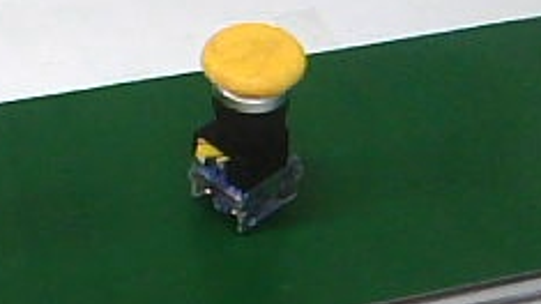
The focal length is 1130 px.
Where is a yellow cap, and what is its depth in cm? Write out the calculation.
Pixel: (249, 58)
Endpoints: (203, 61), (305, 61)
Apparent size = 305 - 203 = 102 px
Physical size ≈ 3.7 cm
Depth = focal length * physical size / apparent size = 1130 * 3.7 / 102 = 41.0 cm
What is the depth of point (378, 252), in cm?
43.1
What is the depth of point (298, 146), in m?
0.474
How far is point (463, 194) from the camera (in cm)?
45.4
